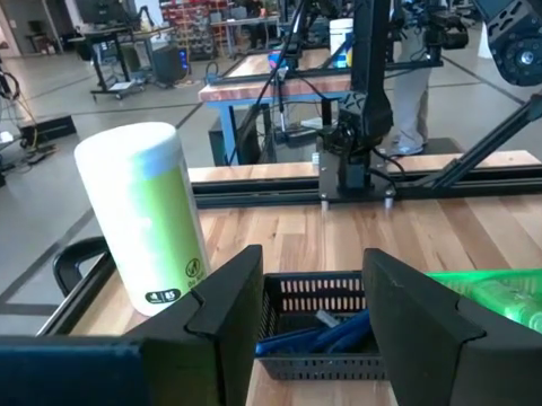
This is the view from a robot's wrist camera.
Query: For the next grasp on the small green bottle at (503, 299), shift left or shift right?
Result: right
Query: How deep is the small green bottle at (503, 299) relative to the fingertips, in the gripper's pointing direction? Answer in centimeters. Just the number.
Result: 20.6
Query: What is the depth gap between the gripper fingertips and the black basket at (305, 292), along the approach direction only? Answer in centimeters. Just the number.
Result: 26.6
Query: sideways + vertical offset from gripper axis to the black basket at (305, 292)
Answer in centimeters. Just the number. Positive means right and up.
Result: 1.6, -18.2
